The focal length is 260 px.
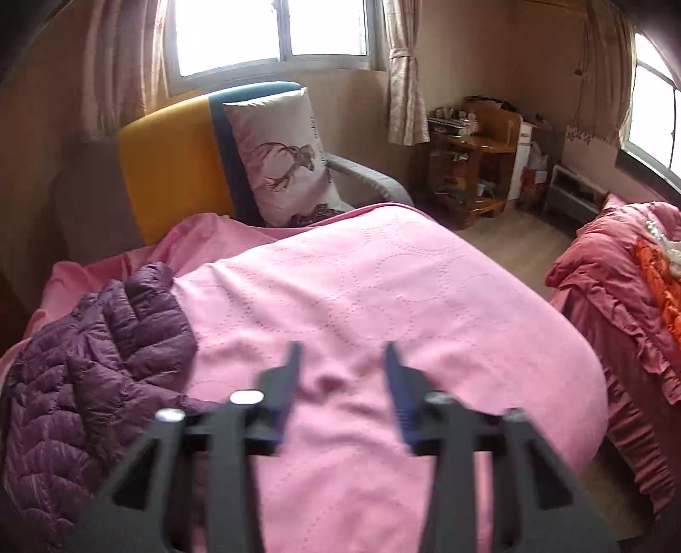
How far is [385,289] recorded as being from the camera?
13.84 inches

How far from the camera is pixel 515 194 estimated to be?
166.3 cm

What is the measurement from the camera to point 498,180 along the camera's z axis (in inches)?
61.64

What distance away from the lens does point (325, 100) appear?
1135 mm

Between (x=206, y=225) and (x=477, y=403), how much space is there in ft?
2.900

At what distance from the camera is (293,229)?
33.53 inches

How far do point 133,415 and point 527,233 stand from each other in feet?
7.037

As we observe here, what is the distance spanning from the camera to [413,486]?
16.6cm

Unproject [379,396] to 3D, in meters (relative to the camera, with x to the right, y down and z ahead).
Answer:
(0.039, 0.110, 0.242)

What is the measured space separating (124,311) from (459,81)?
2.305 metres

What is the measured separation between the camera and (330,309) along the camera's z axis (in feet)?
1.086

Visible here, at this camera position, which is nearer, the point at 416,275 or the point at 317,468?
the point at 317,468

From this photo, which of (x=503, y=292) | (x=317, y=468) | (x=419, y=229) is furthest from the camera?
(x=419, y=229)

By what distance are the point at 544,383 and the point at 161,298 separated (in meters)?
0.505

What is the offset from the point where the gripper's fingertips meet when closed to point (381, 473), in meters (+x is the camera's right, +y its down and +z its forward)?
(0.035, 0.125, 0.051)

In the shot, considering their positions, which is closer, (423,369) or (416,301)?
(423,369)

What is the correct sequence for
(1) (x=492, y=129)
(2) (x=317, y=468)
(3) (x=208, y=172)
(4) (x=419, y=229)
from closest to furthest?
(2) (x=317, y=468) < (4) (x=419, y=229) < (3) (x=208, y=172) < (1) (x=492, y=129)

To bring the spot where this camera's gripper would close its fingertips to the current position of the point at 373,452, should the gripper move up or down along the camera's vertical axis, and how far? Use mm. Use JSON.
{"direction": "down", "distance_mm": 112}

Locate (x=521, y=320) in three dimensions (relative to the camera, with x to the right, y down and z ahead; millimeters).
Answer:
(241, 48, 285)

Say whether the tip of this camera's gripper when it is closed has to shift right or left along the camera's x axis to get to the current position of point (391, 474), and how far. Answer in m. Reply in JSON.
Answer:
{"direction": "right", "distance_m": 0.043}

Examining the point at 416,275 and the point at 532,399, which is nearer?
the point at 532,399

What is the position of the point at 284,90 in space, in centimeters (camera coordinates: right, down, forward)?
(-22.5, -79.2, 83.3)

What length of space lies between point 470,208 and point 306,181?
1110 millimetres

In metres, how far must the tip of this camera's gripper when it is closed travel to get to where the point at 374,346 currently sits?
0.166

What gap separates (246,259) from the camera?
1.389ft

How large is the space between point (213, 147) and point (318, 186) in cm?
43.1

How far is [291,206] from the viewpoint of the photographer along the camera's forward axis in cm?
88.9
